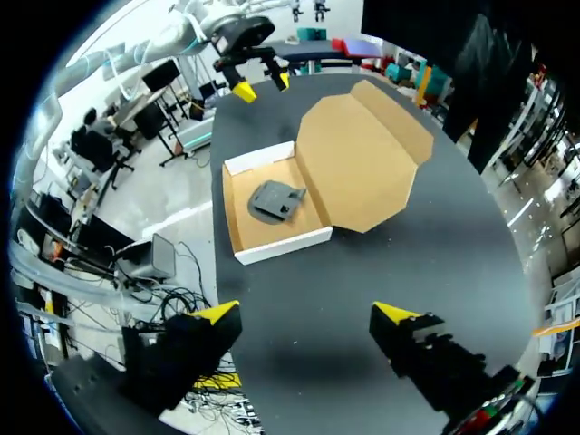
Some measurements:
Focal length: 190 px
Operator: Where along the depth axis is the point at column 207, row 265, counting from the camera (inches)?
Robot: 38.4 in
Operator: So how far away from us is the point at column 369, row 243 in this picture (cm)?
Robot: 29.4 cm
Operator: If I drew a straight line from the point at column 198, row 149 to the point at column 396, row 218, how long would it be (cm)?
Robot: 192.3 cm
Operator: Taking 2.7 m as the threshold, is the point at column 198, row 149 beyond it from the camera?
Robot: No
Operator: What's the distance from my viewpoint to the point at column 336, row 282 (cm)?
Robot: 27.2 cm
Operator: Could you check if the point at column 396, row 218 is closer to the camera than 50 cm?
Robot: Yes
